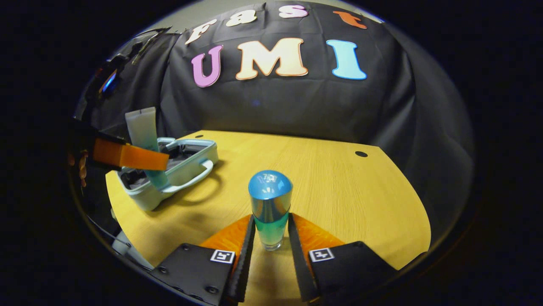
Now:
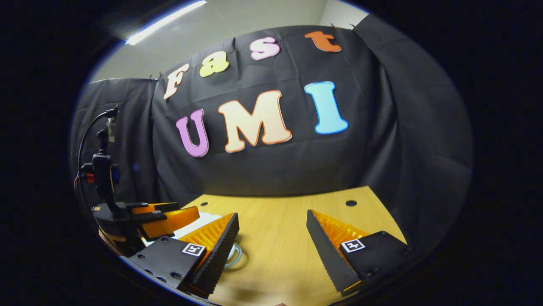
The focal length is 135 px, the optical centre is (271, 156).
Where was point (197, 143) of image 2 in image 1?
[208, 73]
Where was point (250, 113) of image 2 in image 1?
[269, 49]
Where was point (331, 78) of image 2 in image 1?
[353, 41]
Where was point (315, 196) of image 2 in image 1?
[322, 140]
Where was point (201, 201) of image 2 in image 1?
[197, 134]
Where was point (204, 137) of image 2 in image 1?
[217, 67]
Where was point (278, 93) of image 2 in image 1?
[300, 40]
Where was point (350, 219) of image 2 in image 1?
[360, 167]
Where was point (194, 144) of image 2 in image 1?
[204, 75]
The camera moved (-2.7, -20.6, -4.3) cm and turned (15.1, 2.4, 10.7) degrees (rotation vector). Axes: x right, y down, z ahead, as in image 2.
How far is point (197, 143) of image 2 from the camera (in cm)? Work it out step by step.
In image 1: (208, 73)
Lens distortion: too large to triangulate
Estimated depth ≈ 76.5 cm
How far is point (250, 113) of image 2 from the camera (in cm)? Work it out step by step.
In image 1: (269, 49)
Lens distortion: too large to triangulate
Estimated depth ≈ 69.6 cm
